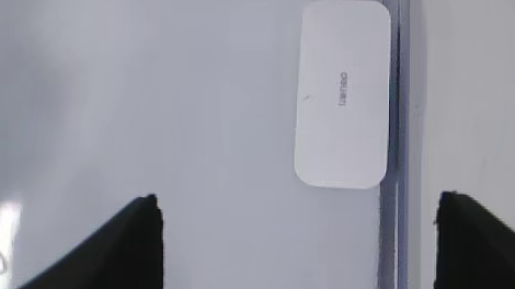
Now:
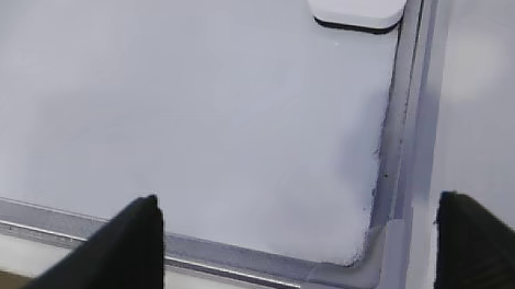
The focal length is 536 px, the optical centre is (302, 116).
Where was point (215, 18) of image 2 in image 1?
[214, 182]
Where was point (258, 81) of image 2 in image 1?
[266, 243]
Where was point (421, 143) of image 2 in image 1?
[408, 278]
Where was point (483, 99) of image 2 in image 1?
hidden
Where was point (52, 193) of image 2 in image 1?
out of view
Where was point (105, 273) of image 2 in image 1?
on the gripper
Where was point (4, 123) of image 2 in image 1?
out of view
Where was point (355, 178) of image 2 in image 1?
out of view
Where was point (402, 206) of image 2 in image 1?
out of view
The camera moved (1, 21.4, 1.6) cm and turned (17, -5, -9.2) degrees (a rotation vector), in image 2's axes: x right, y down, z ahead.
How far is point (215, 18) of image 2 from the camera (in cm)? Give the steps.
In image 1: (214, 182)
Lens distortion: small
Without the rotation = (214, 182) rotated by (-17, 5, 9.2) degrees = (233, 340)
Disparity in y = 340 - 18 = 322 px
Pixels from centre = 340 - 116 = 224 px
Depth = (focal length * move down - pixels from centre * move ahead) / disparity = (536 * 21.4 - 224 * 1.6) / 322 = (11470.4 - 358.4) / 322 = 11112 / 322 = 34.5 cm
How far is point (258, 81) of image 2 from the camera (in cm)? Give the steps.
In image 1: (266, 243)
Lens distortion: small
Without the rotation = (266, 243) rotated by (-17, 5, 9.2) degrees = (275, 423)
Disparity in y = 423 - 81 = 342 px
Pixels from centre = 423 - 116 = 307 px
Depth = (focal length * move down - pixels from centre * move ahead) / disparity = (536 * 21.4 - 307 * 1.6) / 342 = (11470.4 - 491.2) / 342 = 10979.2 / 342 = 32.1 cm
